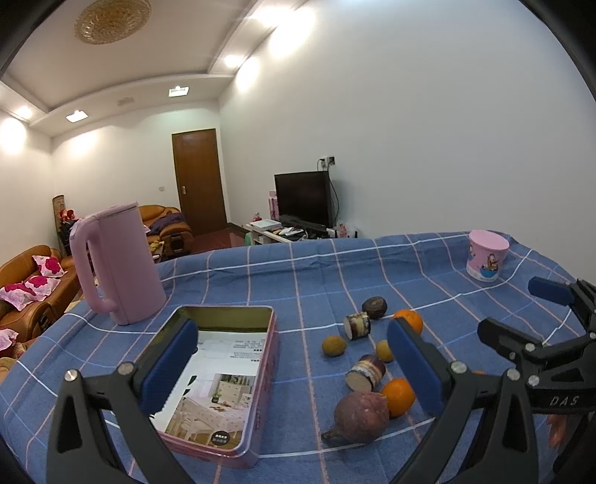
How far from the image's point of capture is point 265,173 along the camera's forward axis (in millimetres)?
2710

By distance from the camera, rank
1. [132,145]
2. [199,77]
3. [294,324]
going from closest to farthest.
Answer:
[294,324] → [199,77] → [132,145]

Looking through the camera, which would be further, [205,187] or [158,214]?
[205,187]

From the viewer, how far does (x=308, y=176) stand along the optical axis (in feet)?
5.782

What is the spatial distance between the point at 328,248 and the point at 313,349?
0.237 m

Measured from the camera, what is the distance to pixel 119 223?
0.305 m

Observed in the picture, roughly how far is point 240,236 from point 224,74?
2.875 m

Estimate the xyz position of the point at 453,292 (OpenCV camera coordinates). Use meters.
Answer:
(0.295, 0.070, 0.336)

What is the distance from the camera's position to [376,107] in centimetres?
116.2

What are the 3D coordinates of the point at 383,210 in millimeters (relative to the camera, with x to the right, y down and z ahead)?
(606, -294, 1399)

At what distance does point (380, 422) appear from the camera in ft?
0.432

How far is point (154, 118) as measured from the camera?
3.121 metres

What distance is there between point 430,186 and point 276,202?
1.637 metres

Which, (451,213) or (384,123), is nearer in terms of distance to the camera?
(451,213)

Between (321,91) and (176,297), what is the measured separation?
1855mm

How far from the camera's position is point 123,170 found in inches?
120.76

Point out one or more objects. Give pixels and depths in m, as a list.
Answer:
- pink cartoon cup [486,258]: 0.334 m
- large purple fruit [359,411]: 0.140 m
- tall pink kettle [117,262]: 0.312 m
- open pink tin [223,365]: 0.253 m

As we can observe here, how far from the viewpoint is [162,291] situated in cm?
41.7
